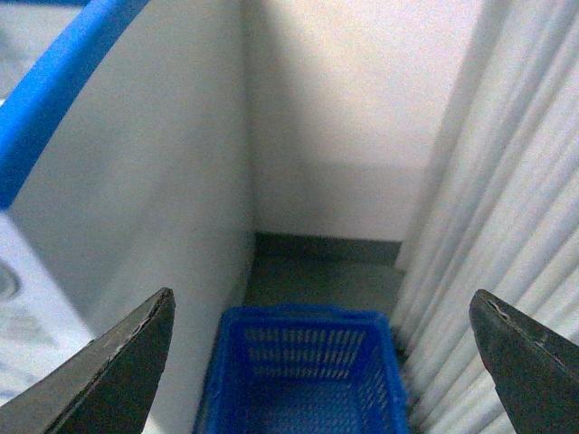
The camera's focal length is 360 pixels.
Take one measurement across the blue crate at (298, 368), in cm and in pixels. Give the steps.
True size ≈ 30.9 cm
Opposite edges: (212, 369), (397, 369)
Size in pixels = 397 - 212 = 185 px
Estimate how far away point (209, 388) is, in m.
0.61
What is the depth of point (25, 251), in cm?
21.6
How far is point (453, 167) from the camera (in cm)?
61.5
